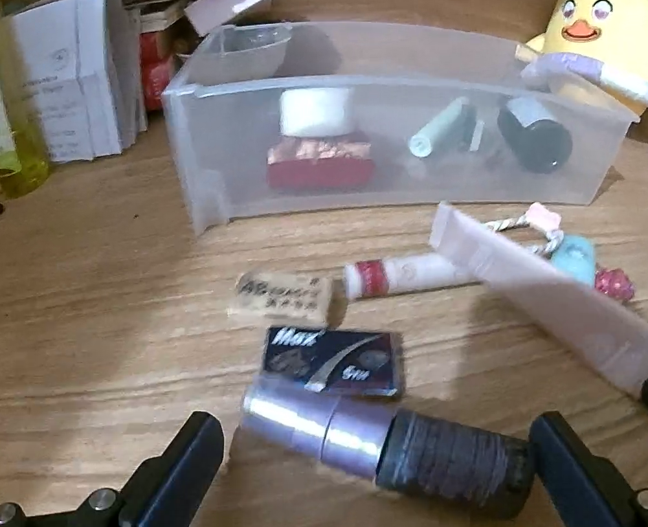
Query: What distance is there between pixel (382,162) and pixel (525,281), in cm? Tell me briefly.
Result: The distance of pixel (382,162) from pixel (525,281) is about 9.2 cm.
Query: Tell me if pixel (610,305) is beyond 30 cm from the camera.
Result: No
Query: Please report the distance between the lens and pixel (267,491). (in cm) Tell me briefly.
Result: Pixel (267,491) is at a depth of 11.0 cm.
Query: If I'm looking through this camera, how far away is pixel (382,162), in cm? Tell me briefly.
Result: The z-distance from the camera to pixel (382,162) is 19.3 cm.
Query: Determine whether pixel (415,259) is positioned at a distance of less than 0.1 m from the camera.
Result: No
